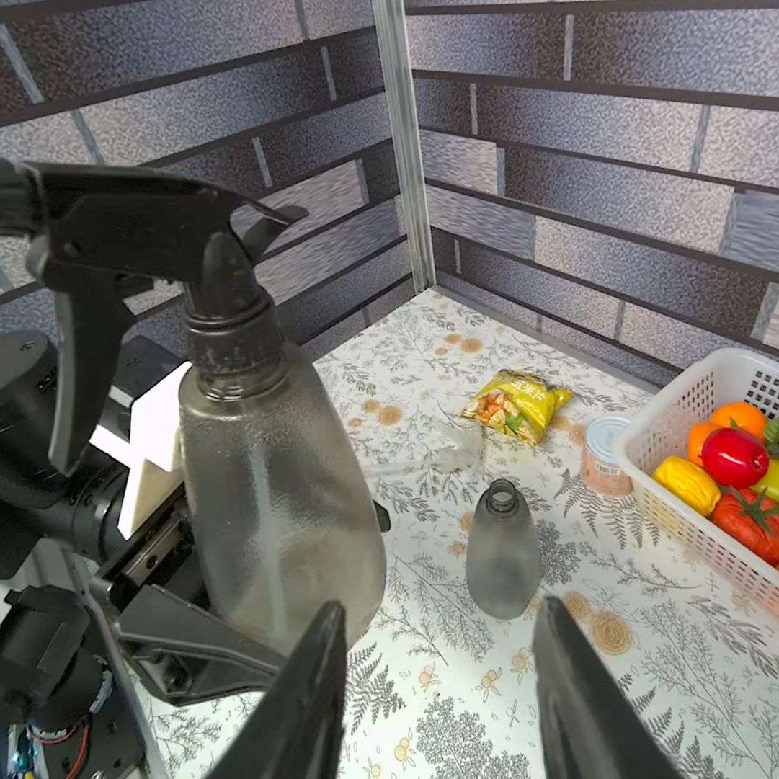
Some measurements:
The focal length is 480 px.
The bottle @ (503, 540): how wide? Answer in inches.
2.7
